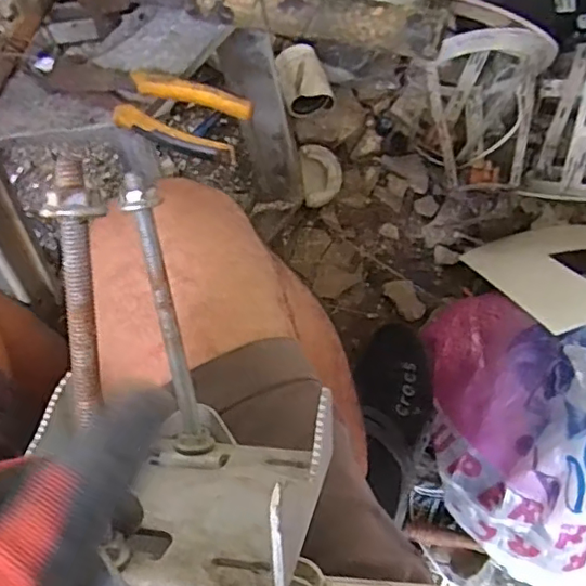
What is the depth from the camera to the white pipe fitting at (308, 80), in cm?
83.8
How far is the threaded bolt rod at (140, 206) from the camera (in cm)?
24.9
